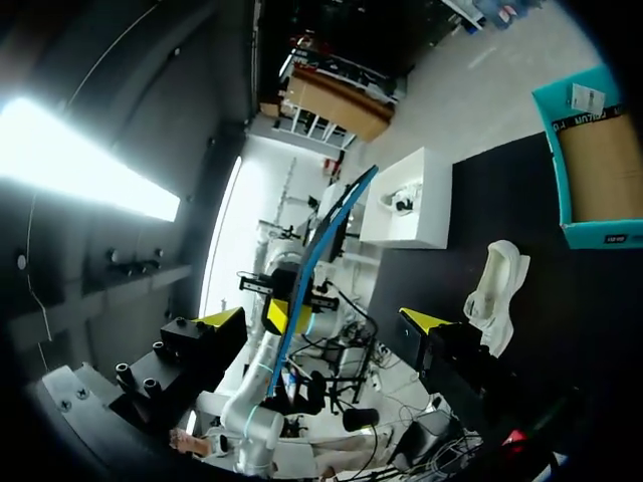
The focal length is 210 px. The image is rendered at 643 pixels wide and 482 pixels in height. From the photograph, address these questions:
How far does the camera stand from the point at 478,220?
0.481m

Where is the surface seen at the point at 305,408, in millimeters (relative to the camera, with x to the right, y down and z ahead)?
(-202, 1983, 1867)

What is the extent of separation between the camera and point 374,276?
97.74 inches

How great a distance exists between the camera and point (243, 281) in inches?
11.09

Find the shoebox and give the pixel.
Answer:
(598, 171)

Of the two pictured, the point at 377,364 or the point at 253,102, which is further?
the point at 253,102

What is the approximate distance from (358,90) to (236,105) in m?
2.834

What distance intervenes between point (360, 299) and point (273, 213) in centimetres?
297.1

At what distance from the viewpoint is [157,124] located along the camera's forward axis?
6.708 ft

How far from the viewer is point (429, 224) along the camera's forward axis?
564mm

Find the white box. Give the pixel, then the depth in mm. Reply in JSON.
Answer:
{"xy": [412, 201], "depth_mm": 728}

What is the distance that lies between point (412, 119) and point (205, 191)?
446.5 cm

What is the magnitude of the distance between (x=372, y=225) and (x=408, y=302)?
0.374m

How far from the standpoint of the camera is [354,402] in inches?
72.72

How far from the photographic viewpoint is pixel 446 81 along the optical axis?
163.5cm

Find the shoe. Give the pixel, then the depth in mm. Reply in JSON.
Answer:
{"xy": [497, 282], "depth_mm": 337}

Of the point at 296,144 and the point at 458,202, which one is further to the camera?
the point at 296,144

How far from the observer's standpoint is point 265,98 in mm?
3951

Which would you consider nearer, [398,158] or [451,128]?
[451,128]

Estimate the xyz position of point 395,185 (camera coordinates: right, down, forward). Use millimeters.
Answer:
(300, -216, 836)
